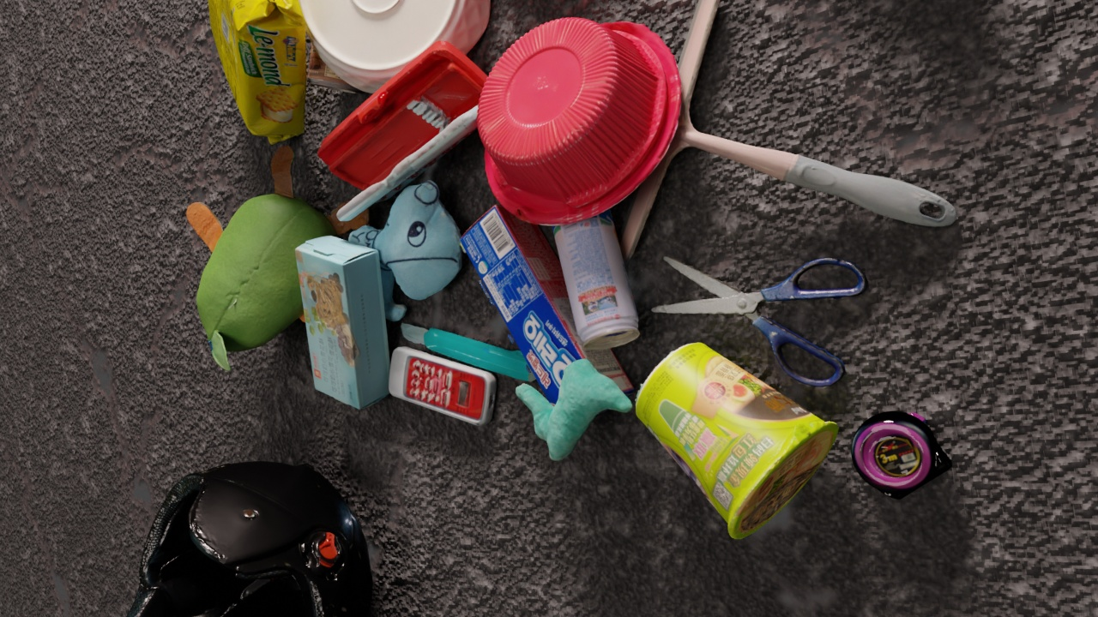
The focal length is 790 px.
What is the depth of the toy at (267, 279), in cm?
88.6
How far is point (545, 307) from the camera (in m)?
0.684
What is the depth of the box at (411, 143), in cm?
77.2
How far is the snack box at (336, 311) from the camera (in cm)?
83.0
